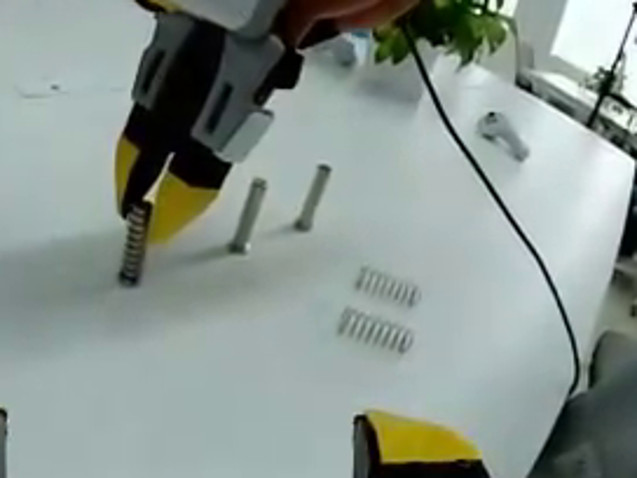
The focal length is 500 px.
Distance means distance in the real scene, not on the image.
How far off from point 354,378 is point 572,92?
3.691 meters

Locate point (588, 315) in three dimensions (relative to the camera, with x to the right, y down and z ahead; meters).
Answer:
(0.305, 0.088, 0.488)

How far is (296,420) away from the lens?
0.864 feet

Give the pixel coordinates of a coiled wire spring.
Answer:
(134, 244)

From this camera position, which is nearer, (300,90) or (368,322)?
(368,322)

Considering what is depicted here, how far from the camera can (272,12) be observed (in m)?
0.213

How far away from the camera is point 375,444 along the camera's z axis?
3.91 inches

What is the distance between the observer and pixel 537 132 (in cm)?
120.5

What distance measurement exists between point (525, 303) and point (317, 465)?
0.298 meters

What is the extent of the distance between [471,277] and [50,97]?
19.01 inches

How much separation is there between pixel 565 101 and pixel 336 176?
3259 mm

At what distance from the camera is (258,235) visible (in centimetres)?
39.6

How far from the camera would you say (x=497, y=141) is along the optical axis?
0.940 m

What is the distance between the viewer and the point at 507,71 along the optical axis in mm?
3411

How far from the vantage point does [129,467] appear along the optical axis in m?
0.203

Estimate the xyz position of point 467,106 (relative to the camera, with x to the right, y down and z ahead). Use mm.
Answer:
(370, -302, 1131)

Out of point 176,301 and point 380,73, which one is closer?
point 176,301

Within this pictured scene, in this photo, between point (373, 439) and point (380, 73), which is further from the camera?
point (380, 73)
